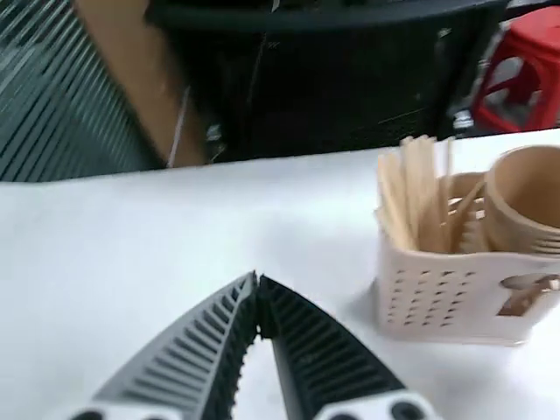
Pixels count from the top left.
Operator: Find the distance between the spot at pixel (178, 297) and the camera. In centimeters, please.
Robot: That's 40.4 centimeters.
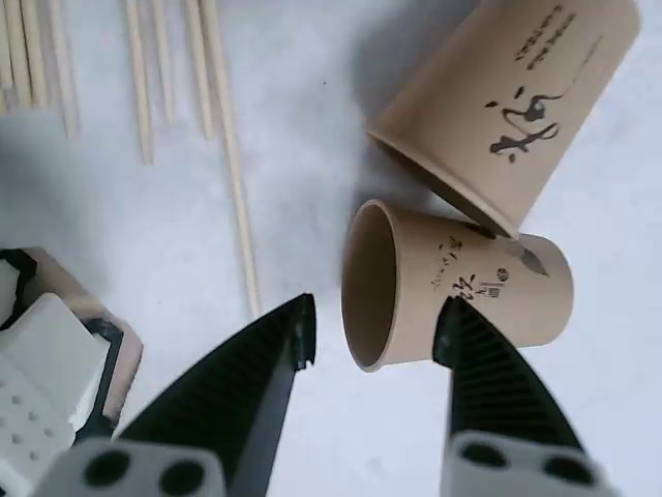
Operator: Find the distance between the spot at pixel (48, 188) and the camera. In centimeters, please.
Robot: That's 21.5 centimeters.
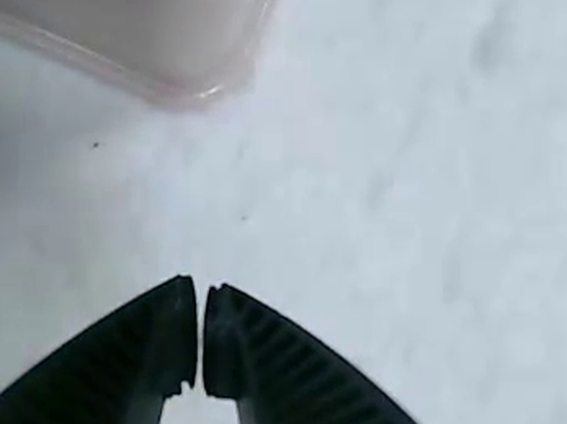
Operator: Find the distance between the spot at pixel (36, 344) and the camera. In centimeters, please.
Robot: That's 17.9 centimeters.
